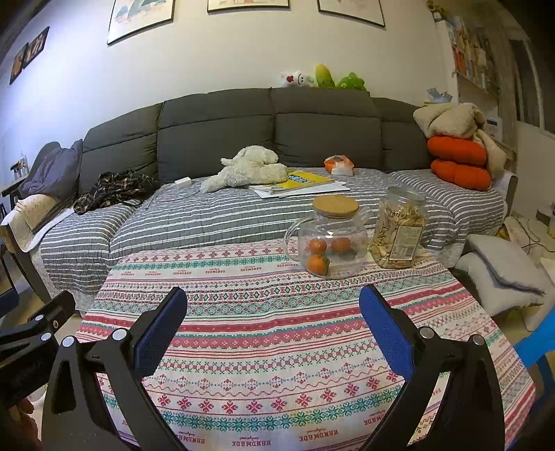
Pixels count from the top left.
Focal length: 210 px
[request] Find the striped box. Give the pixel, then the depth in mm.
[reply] The camera can't see the striped box from here.
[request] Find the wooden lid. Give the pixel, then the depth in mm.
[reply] [336, 205], 359 mm
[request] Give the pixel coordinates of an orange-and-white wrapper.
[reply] [339, 165]
